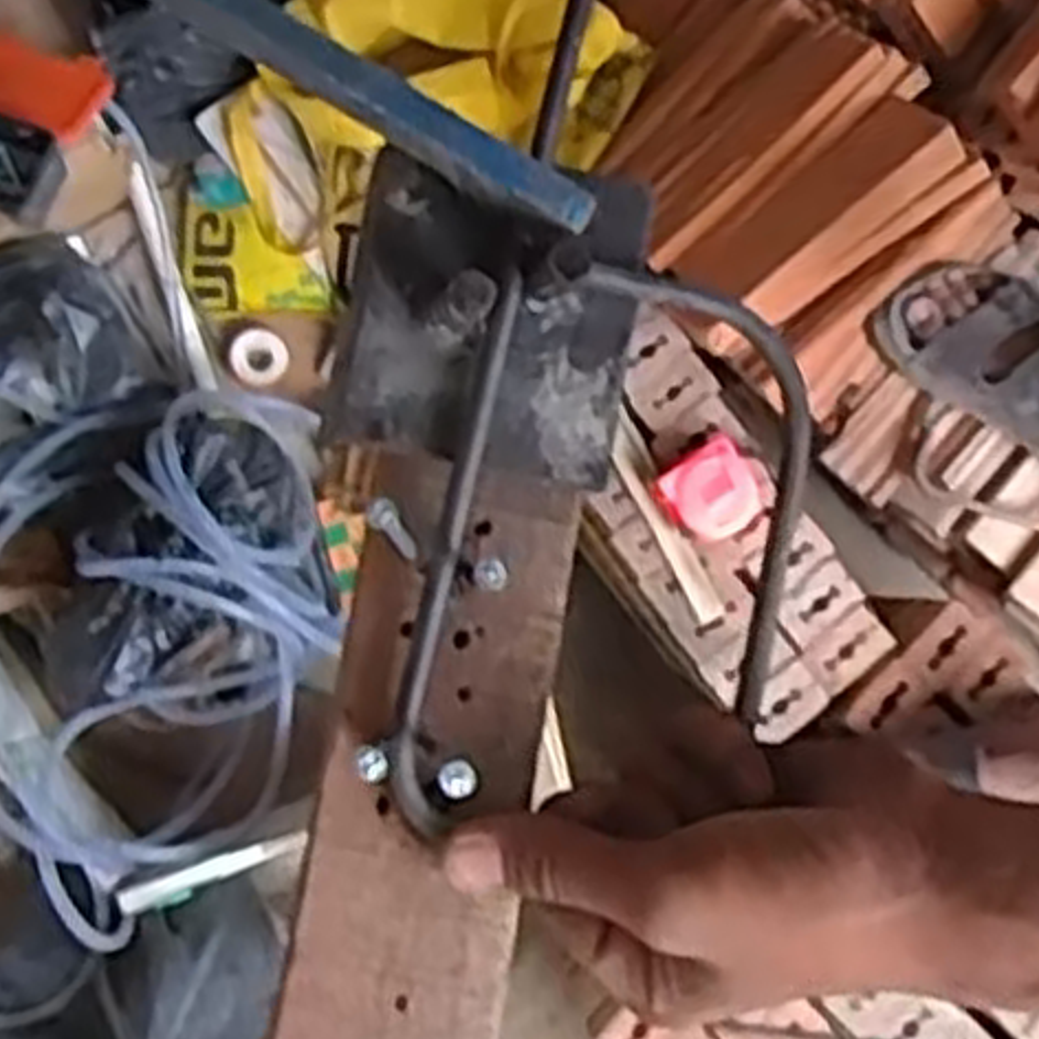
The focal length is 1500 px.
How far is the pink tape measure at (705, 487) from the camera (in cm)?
112.3
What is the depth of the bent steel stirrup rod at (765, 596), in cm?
41.2
